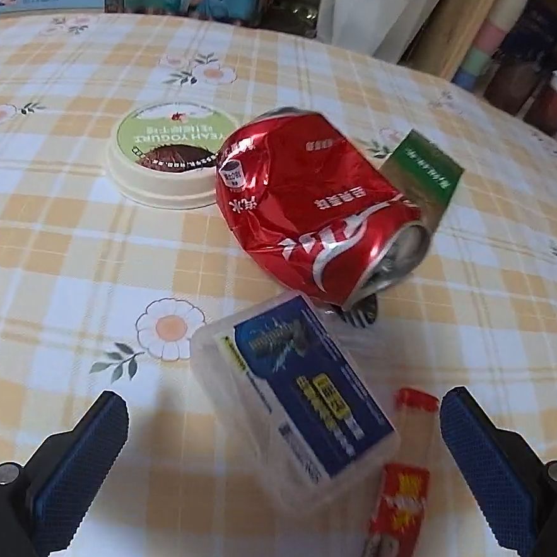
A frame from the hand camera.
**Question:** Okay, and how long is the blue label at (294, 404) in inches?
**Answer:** 2.5

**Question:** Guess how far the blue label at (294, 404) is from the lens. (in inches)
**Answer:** 5.2

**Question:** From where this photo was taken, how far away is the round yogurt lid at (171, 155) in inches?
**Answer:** 7.7

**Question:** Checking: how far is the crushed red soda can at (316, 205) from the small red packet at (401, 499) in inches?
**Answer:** 5.2

